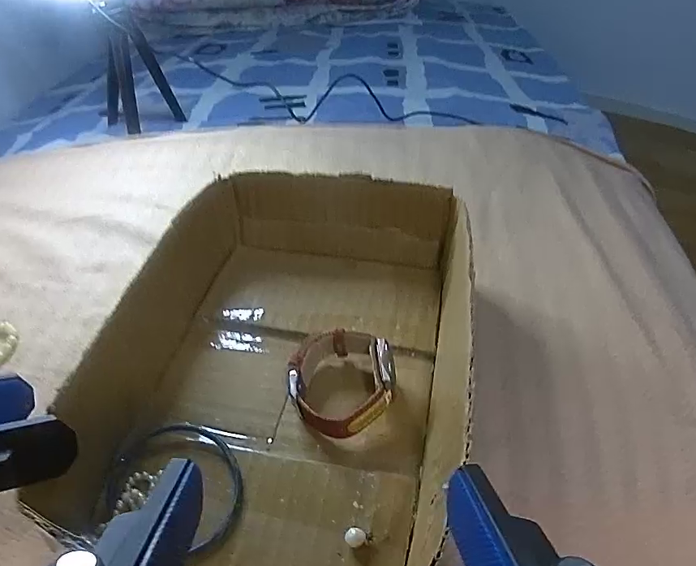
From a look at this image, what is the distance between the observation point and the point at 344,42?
0.88 metres

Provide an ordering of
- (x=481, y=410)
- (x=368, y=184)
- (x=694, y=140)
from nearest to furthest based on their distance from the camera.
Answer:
1. (x=481, y=410)
2. (x=368, y=184)
3. (x=694, y=140)

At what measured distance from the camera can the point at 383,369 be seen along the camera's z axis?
0.823 feet

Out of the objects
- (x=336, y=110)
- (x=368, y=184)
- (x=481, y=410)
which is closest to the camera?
(x=481, y=410)

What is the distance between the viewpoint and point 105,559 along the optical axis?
7.1 centimetres

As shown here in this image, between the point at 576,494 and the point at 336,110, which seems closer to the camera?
the point at 576,494

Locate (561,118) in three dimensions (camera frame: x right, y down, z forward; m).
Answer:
(0.285, -0.224, 0.601)

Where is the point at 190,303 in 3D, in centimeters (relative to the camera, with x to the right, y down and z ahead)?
(-10.1, 1.2, 30.9)

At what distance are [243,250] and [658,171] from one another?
1326mm

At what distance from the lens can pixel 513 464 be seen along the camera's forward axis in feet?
0.78

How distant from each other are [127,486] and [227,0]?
1.06m

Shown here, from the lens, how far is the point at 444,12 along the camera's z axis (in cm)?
114.7

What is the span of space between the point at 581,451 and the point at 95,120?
0.72 m

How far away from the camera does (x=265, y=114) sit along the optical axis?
61.0 centimetres

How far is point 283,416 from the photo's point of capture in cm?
26.0

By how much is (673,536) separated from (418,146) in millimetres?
410

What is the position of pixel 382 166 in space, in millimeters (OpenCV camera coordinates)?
(33, -109, 462)

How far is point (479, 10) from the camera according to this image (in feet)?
3.93

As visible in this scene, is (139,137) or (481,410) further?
(139,137)

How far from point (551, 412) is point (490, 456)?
0.05 meters

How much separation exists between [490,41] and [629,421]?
91.5 centimetres

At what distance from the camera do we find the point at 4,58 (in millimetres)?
722

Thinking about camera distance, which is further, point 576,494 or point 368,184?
point 368,184
